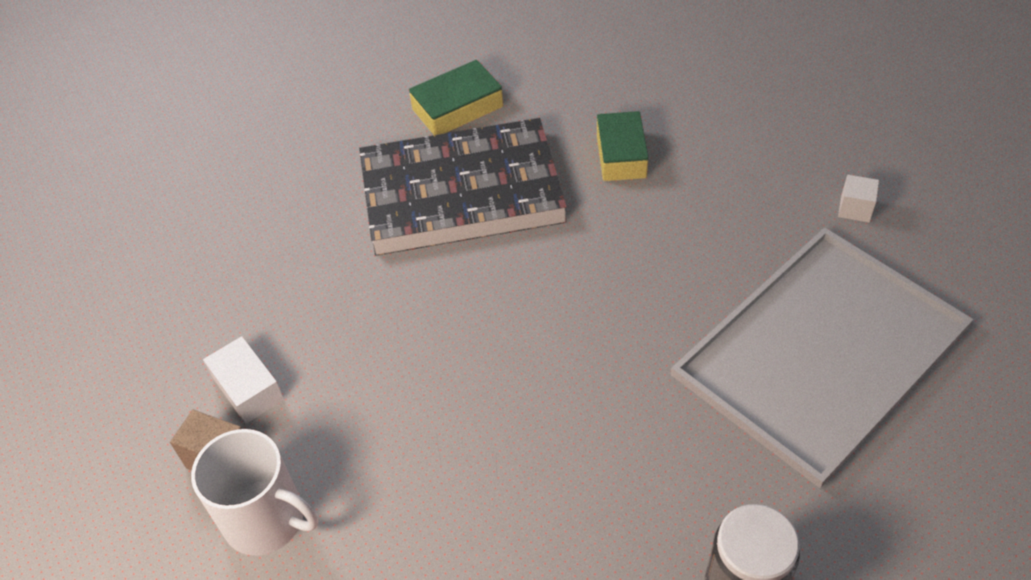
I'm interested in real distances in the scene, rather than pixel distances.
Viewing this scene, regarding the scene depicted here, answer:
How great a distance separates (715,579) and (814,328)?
1.197 ft

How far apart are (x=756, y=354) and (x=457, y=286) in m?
0.37

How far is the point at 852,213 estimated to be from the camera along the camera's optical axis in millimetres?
1310

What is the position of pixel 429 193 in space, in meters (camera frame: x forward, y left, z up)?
(1.342, 0.111, 0.124)

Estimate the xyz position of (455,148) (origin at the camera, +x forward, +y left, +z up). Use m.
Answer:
(1.390, 0.080, 0.189)

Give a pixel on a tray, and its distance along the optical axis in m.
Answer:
(821, 354), 1.192 m

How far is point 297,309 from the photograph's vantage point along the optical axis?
1274 mm

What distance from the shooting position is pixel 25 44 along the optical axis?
1624 millimetres

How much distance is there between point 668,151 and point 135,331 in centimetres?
72.6

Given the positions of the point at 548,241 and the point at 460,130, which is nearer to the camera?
the point at 548,241

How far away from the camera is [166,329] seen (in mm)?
1265

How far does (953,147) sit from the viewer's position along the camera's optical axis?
1.39 metres

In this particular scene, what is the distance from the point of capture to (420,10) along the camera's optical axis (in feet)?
5.33

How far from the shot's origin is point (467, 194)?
4.388 ft

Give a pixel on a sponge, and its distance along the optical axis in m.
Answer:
(622,146), 1.364 m

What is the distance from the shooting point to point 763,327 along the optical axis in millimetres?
1219

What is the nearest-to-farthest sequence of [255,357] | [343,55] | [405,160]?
[255,357] < [405,160] < [343,55]

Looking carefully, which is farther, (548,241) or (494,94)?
(494,94)

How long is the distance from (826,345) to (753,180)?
0.27 meters
